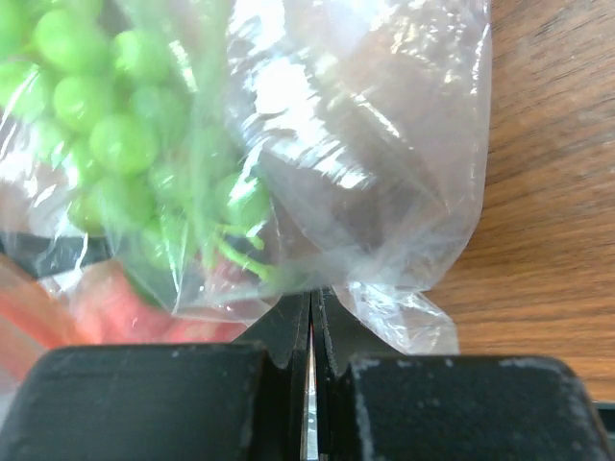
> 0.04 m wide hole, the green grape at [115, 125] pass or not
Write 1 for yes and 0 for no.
1
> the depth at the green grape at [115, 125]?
~122 mm.
